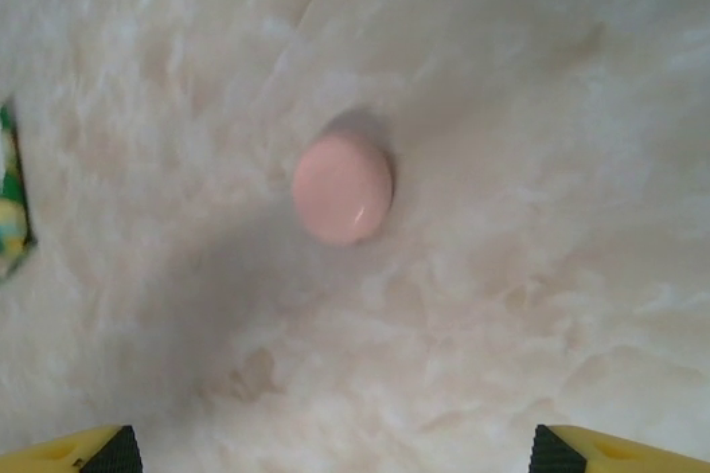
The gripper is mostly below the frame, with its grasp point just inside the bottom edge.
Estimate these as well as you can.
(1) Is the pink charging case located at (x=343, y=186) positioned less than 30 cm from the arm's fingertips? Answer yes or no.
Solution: yes
